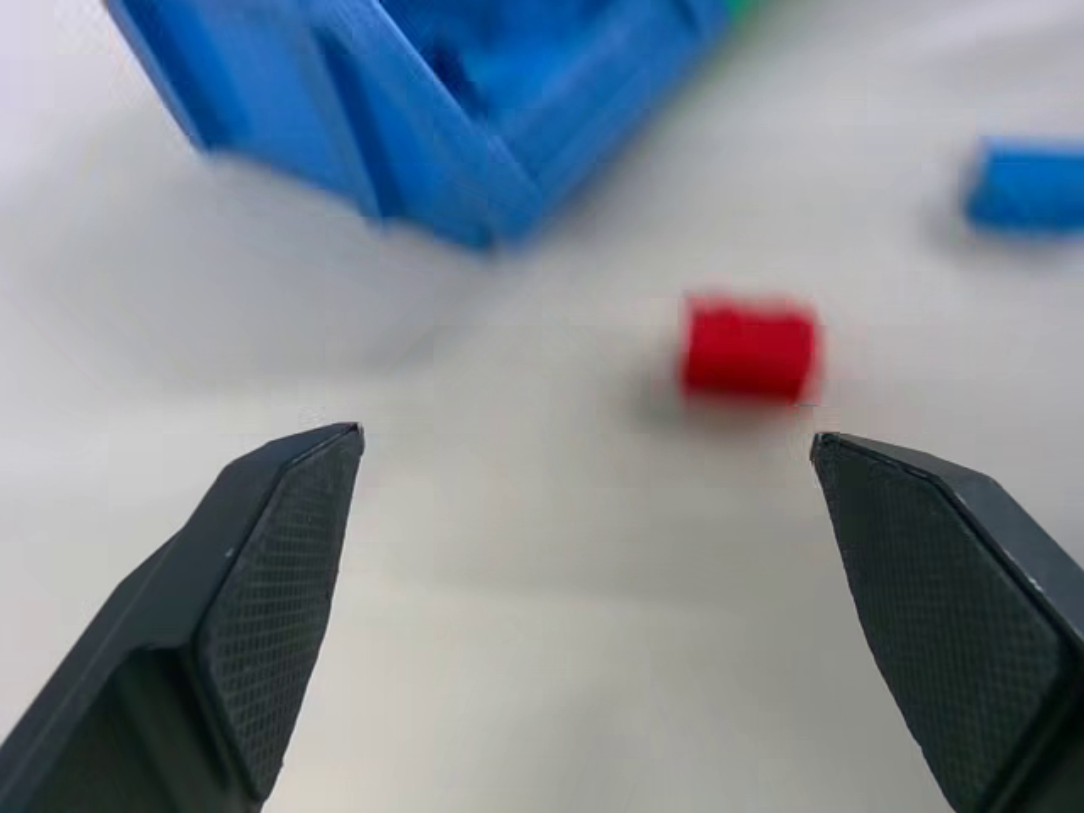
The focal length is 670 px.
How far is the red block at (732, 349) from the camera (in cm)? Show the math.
True size: about 3.2 cm
Edge pixels: (682, 347), (823, 354)
Apparent size = sqrt((823 - 682)^2 + (354 - 347)^2) = 141 px
Distance from the camera = focal length * true size / apparent size = 670 * 3.2 / 141 = 15.2 cm
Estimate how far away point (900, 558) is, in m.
0.078
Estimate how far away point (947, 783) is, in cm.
6.9
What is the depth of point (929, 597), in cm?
7.2
